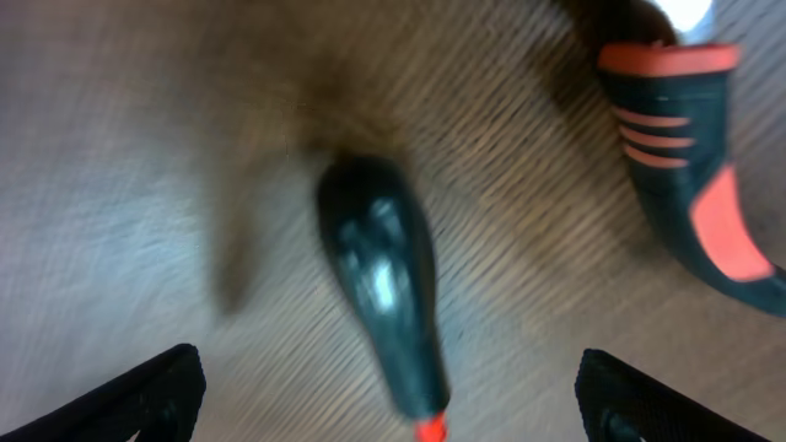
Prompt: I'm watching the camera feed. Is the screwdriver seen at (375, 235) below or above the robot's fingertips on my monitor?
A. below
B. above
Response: B

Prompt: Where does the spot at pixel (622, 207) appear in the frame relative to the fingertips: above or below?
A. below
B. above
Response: B

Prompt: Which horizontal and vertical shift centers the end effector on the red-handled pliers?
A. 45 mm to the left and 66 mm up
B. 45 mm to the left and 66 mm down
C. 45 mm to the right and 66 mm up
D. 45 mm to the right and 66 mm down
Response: C

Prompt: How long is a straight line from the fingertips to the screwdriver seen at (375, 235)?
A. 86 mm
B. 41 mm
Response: B

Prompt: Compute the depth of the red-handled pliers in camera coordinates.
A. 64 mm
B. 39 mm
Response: A

